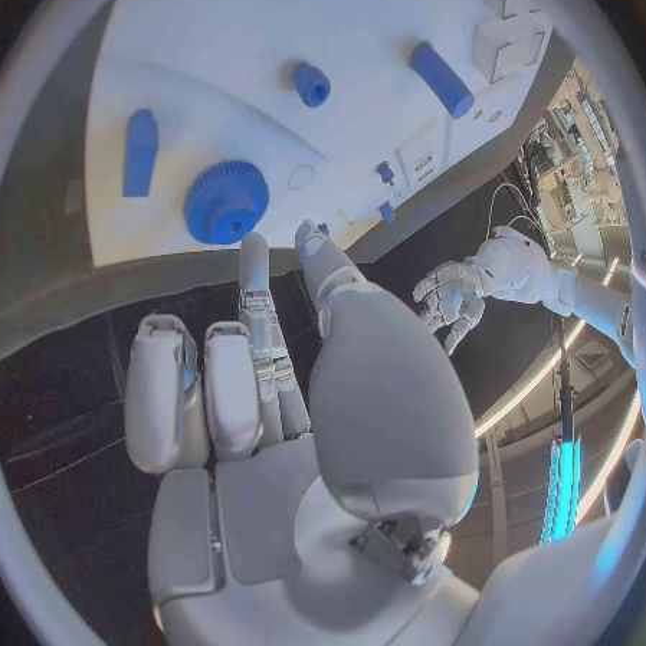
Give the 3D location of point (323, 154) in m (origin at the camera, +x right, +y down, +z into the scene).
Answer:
(0.001, -0.096, 0.118)

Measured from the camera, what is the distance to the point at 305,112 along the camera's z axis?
79 millimetres

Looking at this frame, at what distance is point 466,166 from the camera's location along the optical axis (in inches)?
10.80

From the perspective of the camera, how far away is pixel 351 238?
35.5 centimetres

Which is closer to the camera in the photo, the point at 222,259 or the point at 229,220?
the point at 229,220

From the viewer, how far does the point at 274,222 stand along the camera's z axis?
0.589 feet

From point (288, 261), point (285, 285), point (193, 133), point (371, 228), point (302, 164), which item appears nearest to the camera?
point (193, 133)

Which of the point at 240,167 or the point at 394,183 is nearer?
the point at 240,167

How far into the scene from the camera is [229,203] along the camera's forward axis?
0.327 ft

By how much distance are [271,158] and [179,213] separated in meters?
0.069

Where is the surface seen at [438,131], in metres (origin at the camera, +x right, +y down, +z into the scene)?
(0.125, -0.163, 0.148)

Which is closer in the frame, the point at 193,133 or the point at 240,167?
the point at 193,133

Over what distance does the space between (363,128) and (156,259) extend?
0.180 meters

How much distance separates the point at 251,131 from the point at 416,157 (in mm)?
188

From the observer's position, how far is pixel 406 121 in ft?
0.416

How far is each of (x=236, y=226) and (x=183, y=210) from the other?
0.128 feet

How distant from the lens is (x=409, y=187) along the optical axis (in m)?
0.266

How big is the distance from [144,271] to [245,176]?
11.2cm

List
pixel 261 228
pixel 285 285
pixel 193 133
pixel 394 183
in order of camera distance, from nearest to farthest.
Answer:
pixel 193 133
pixel 261 228
pixel 394 183
pixel 285 285

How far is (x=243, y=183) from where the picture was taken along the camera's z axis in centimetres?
10.1

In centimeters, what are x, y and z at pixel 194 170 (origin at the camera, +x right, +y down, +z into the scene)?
(-7.2, -7.0, 8.2)

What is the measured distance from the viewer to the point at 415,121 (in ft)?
0.424

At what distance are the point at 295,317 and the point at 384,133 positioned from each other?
82.8cm
